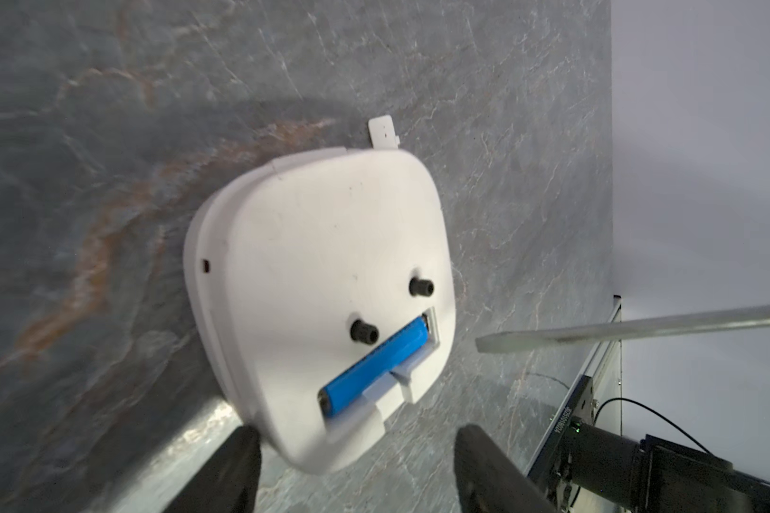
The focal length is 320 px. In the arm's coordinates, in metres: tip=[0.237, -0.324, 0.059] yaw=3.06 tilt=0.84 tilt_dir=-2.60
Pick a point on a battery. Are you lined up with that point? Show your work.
Battery: at (374, 369)
Where the gripper would land if lowered straight down: (339, 433)
Error right in the picture ≈ 0.015 m
Error up in the picture ≈ 0.015 m
Picture right, in the arm's axes = (cos(yaw), sin(yaw)) = (cos(3.06), sin(3.06)) = (-0.997, 0.082)
Picture up, in the arm's axes = (-sin(yaw), cos(yaw)) = (-0.082, -0.997)
Move = error right × picture right + error up × picture up = 0.015 × (-0.997, 0.082) + 0.015 × (-0.082, -0.997) = (-0.016, -0.014) m
Target = tip + move = (0.237, -0.324) + (-0.016, -0.014) = (0.221, -0.338) m
Length of the move = √((-0.016)² + (-0.014)²) = 0.021 m
Lined up (within 0.02 m)? 0.021 ≥ 0.02, so no
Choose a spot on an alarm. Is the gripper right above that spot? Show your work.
Alarm: at (327, 256)
Where the gripper would land if lowered straight down: (339, 433)
Error right in the picture ≈ -0.007 m
Error up in the picture ≈ 0.052 m
Picture right, in the arm's axes = (cos(yaw), sin(yaw)) = (cos(3.06), sin(3.06)) = (-0.997, 0.082)
Picture up, in the arm's axes = (-sin(yaw), cos(yaw)) = (-0.082, -0.997)
Move = error right × picture right + error up × picture up = -0.007 × (-0.997, 0.082) + 0.052 × (-0.082, -0.997) = (0.003, -0.052) m
Target = tip + move = (0.237, -0.324) + (0.003, -0.052) = (0.240, -0.376) m
Length of the move = √(0.003² + (-0.052)²) = 0.052 m
Lined up (within 0.02 m)? 0.052 ≥ 0.02, so no
